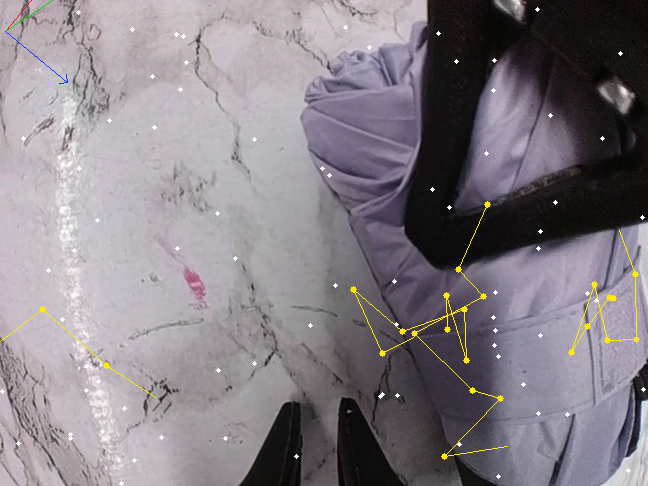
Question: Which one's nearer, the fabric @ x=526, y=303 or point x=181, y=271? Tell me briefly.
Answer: Looking at the fabric @ x=526, y=303 and point x=181, y=271, what sits nearer the lens is the fabric @ x=526, y=303.

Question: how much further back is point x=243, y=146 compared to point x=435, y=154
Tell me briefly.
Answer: Point x=243, y=146 is farther from the camera than point x=435, y=154 by 1.1 inches.

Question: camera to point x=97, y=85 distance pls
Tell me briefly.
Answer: Looking through the camera, point x=97, y=85 is about 3.4 inches away.

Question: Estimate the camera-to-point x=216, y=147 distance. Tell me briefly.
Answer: From where the picture was taken, point x=216, y=147 is about 3.8 inches away.

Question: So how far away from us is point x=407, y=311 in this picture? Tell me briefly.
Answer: The camera is separated from point x=407, y=311 by 3.7 inches.

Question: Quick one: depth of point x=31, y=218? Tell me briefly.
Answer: Point x=31, y=218 sits 3.1 inches from the camera.

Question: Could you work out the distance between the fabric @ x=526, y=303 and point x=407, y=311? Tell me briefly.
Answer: The direct distance between the fabric @ x=526, y=303 and point x=407, y=311 works out to 1.4 inches.

